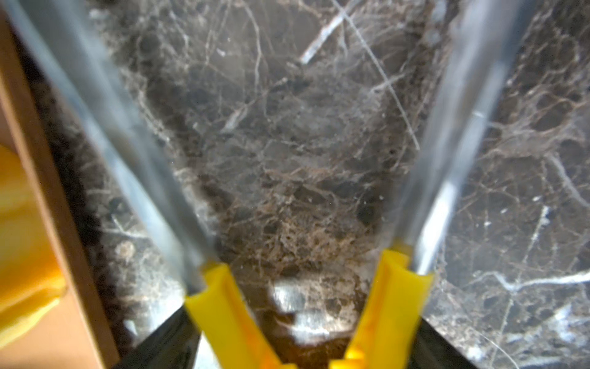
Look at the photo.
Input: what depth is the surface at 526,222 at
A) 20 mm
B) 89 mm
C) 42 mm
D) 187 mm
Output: B
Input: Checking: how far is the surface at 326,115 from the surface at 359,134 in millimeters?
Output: 15 mm
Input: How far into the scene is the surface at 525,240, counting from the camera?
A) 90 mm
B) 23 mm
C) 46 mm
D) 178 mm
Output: A
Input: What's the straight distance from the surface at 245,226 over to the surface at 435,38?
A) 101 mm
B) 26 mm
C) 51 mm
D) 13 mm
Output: A
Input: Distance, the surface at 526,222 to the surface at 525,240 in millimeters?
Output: 8 mm
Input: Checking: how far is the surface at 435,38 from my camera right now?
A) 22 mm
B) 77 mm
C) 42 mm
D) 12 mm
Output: B
